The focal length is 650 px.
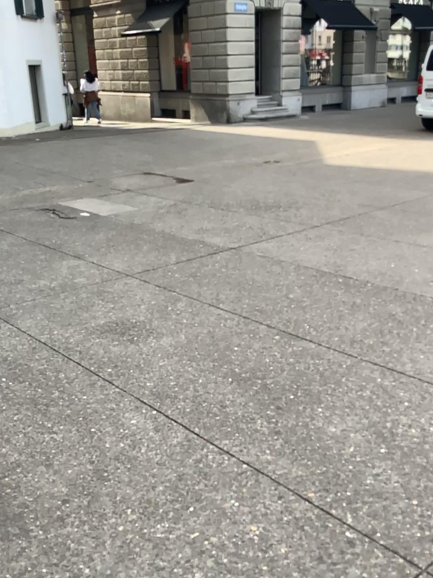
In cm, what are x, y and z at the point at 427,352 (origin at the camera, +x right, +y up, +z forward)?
(112, -34, 341)

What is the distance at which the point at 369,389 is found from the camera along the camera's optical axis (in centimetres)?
305

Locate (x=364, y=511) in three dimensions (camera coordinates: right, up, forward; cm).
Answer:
(51, -78, 222)

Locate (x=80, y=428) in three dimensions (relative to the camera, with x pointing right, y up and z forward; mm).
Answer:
(-597, -615, 2815)

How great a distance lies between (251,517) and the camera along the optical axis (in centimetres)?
220

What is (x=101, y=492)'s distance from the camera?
2.37 meters

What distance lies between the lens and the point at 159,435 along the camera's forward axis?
275cm

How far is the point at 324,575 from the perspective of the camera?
1929mm

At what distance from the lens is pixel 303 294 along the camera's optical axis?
14.3ft

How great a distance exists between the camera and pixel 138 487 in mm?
2402

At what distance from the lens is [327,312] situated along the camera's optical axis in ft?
13.2

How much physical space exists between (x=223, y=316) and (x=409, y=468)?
182cm

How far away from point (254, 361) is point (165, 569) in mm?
1528

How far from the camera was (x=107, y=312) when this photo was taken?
4152 mm
